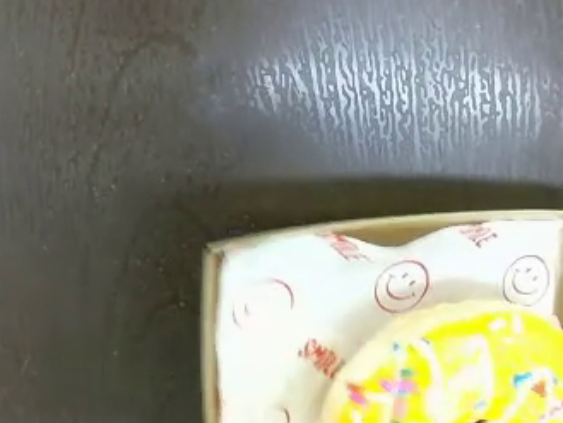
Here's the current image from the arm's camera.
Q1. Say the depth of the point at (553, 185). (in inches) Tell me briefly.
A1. The point at (553, 185) sits 7.4 in from the camera.

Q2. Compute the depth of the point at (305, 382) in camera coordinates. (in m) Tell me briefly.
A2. From the lens, the point at (305, 382) is about 0.165 m away.

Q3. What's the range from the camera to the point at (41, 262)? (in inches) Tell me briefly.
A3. From where the picture was taken, the point at (41, 262) is about 7.4 in away.

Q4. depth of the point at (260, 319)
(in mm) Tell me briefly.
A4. Seen from the camera, the point at (260, 319) lies at a depth of 155 mm.

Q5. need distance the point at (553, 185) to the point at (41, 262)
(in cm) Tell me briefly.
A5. Measured in 3D, the distance from the point at (553, 185) to the point at (41, 262) is 16.6 cm.

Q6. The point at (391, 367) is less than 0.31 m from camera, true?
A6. Yes

